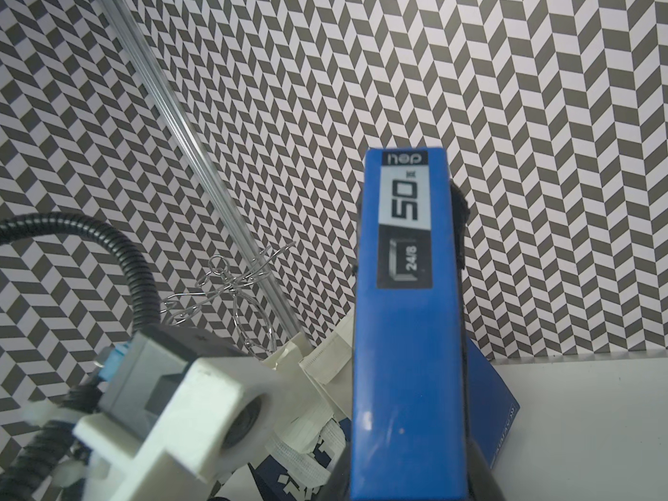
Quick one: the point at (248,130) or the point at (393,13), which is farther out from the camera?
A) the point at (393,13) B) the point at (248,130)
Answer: B
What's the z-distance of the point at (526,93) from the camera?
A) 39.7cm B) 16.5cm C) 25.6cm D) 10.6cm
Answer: A
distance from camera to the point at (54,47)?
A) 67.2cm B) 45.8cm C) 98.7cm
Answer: A
